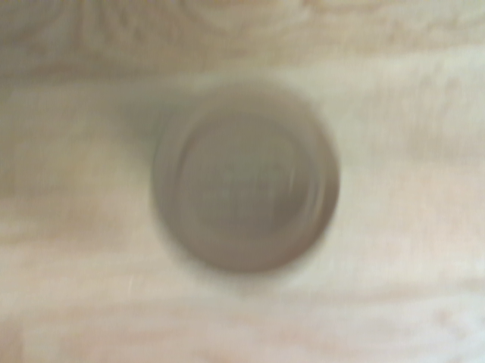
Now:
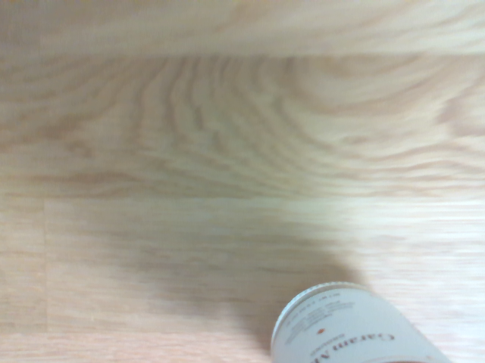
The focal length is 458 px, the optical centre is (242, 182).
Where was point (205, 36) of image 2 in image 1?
out of view
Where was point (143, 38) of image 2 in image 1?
out of view
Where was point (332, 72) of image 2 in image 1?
out of view
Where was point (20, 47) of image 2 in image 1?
out of view
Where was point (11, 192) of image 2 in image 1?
out of view
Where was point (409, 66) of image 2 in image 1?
out of view
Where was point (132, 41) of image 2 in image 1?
out of view
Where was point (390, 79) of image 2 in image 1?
out of view
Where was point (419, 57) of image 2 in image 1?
out of view
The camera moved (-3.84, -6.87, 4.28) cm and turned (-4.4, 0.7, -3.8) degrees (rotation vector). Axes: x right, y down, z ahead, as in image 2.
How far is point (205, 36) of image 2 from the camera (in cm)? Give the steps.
Match in image 1: out of view, so can't triangulate
Depth by eye ~ 16.9 cm
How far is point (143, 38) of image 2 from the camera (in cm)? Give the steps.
Match in image 1: out of view, so can't triangulate
Depth by eye ~ 17.0 cm
